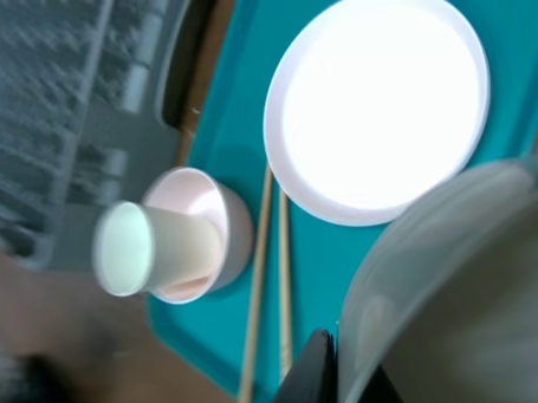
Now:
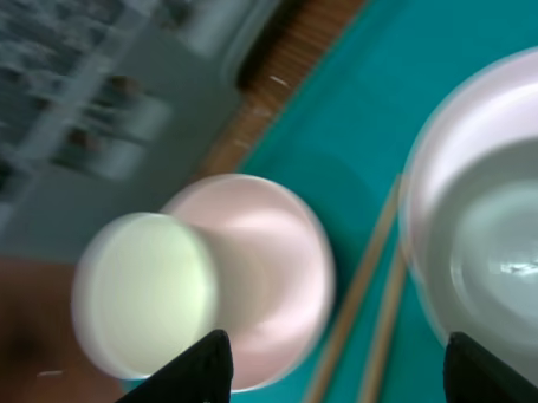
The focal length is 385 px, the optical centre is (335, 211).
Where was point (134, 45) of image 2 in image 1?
[88, 122]
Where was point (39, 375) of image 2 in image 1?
[116, 357]
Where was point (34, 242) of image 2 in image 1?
[75, 256]
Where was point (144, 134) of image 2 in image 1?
[117, 172]
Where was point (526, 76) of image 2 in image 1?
[317, 43]
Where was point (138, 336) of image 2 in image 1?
[126, 275]
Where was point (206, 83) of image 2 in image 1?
[146, 130]
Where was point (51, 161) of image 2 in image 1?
[66, 203]
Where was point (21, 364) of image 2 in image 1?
[105, 355]
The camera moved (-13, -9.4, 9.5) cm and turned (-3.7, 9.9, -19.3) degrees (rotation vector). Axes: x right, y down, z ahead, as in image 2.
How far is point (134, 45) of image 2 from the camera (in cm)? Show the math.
In image 1: (88, 122)
Lens distortion: small
Without the rotation = (88, 122) rotated by (3.7, -9.9, 19.3) degrees = (32, -20)
Disparity in x = 32 - 134 = -102 px
Pixels from centre = 32 - 335 = -303 px
Depth = (focal length × move right - pixels from centre × move ahead) / disparity = (385 × (-13) - (-303) × 9.5) / (-102) = (-5005 - (-2878.5)) / (-102) = -2126.5 / (-102) = 20.8 cm
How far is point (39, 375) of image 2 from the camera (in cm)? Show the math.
In image 1: (116, 357)
Lens distortion: small
Without the rotation = (116, 357) rotated by (3.7, -9.9, 19.3) degrees = (-15, 246)
Disparity in y = 246 - 375 = -129 px
Pixels from centre = 246 - 211 = 35 px
Depth = (focal length × move down - pixels from centre × move ahead) / disparity = (385 × (-9.4) - 35 × 9.5) / (-129) = (-3619 - 332.5) / (-129) = -3951.5 / (-129) = 30.6 cm
